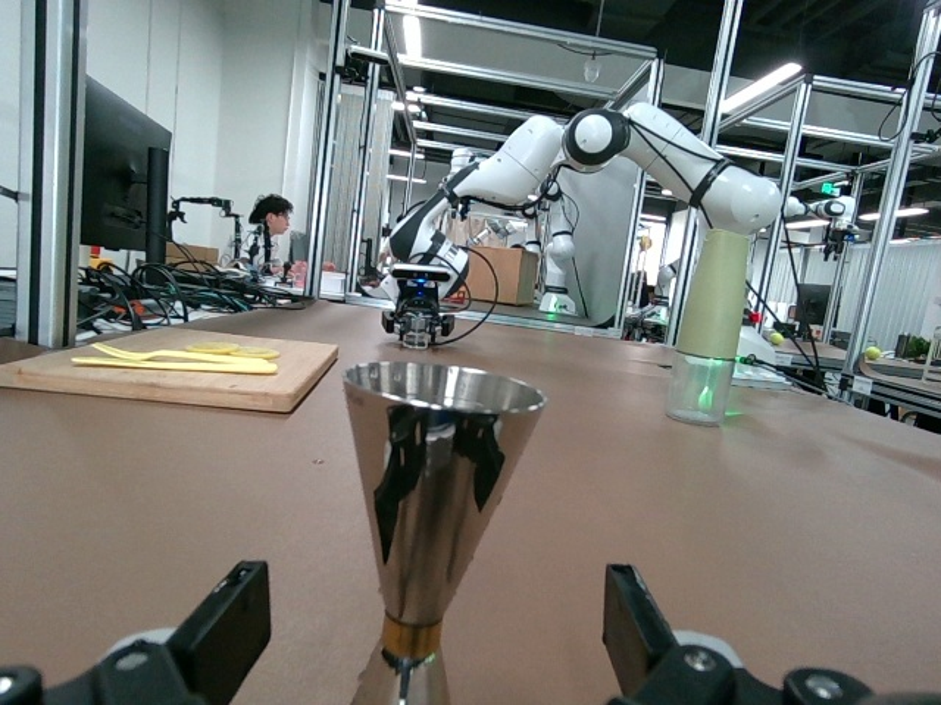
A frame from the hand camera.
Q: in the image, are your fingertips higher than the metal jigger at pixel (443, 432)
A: No
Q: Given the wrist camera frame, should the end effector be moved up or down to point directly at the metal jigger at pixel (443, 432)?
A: Up
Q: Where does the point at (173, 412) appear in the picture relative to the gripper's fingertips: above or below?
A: Above
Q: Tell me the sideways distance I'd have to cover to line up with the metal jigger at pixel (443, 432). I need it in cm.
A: 0.4 cm right
